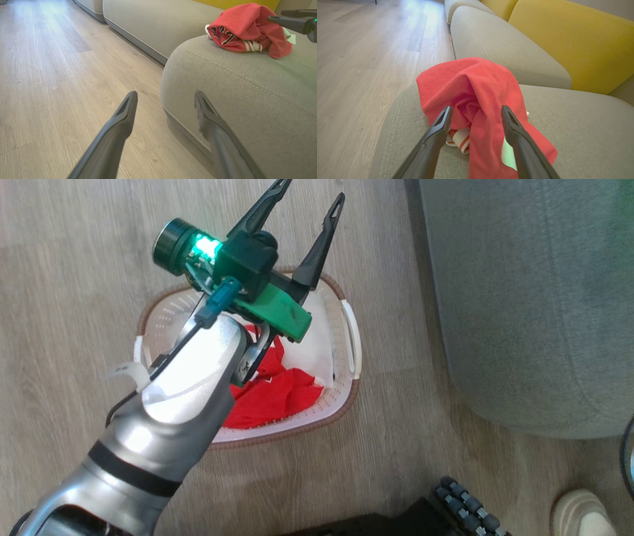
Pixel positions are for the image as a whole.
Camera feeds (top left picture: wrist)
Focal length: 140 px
1. How much is the width of the crumpled red garment at pixel (247, 26)? Tell me briefly.
About 10.6 cm.
2. Longest side of the crumpled red garment at pixel (247, 26) — how long? Answer in a sentence.
I'd put the crumpled red garment at pixel (247, 26) at 15.9 cm.
3. How far is the crumpled red garment at pixel (247, 26) from where the picture was taken? Tell me briefly.
Around 31.2 cm.
